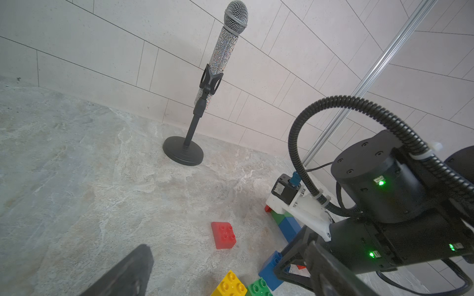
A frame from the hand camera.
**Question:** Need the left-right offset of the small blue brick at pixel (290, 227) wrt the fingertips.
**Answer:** Roughly 5.2 inches to the right for the small blue brick at pixel (290, 227).

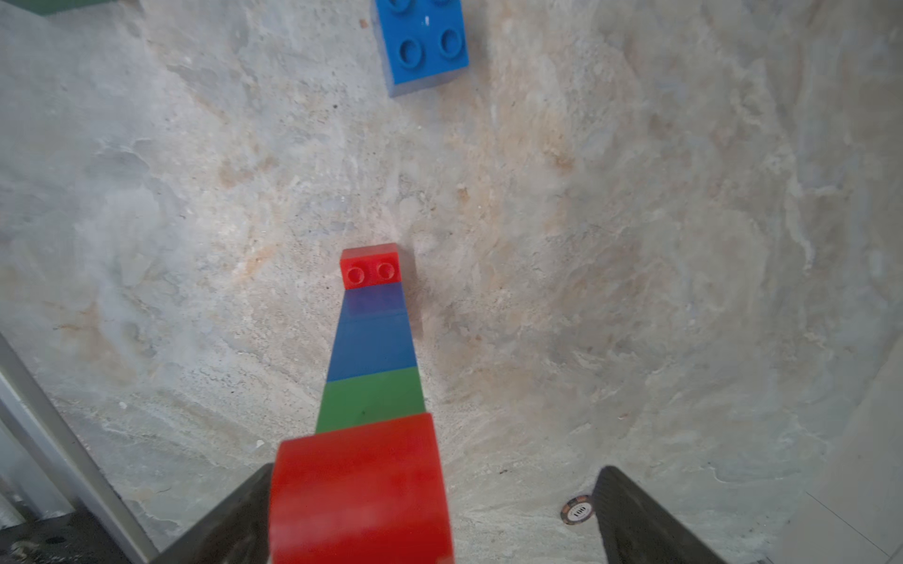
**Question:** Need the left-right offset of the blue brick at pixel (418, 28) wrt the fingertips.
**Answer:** Roughly 0.4 inches to the left for the blue brick at pixel (418, 28).

